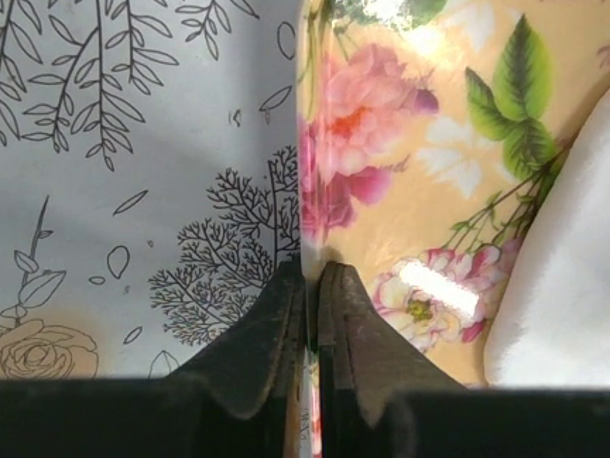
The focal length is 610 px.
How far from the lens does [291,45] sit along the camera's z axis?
11.8 cm

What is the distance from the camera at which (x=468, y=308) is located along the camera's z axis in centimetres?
17.2

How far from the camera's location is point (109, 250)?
132mm

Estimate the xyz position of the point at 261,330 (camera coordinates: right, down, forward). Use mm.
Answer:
(-7, 16, 98)

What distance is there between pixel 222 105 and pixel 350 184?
0.035m

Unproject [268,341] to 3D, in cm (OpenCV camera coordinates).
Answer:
(-0.5, 1.7, 9.3)

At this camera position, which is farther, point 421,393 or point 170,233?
point 170,233

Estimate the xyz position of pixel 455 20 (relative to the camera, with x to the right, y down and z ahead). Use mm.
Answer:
(31, -43, 122)

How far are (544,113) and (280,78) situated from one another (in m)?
0.066

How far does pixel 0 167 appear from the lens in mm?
115

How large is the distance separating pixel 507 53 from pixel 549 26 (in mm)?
11

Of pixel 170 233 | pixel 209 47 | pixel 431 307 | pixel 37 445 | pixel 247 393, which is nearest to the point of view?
pixel 37 445

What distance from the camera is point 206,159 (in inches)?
4.98

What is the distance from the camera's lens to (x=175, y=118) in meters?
0.119

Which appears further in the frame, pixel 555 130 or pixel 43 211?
pixel 555 130

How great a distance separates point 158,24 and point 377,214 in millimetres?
65

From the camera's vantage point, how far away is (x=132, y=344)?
0.487 feet

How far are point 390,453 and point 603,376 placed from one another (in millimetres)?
194

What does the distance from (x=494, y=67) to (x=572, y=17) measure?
0.068 ft

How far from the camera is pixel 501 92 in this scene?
135 mm

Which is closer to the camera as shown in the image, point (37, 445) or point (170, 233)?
point (37, 445)

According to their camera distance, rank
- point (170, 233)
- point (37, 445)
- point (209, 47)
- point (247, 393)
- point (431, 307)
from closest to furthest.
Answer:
point (37, 445) → point (247, 393) → point (209, 47) → point (170, 233) → point (431, 307)

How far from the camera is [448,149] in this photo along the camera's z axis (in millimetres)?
140
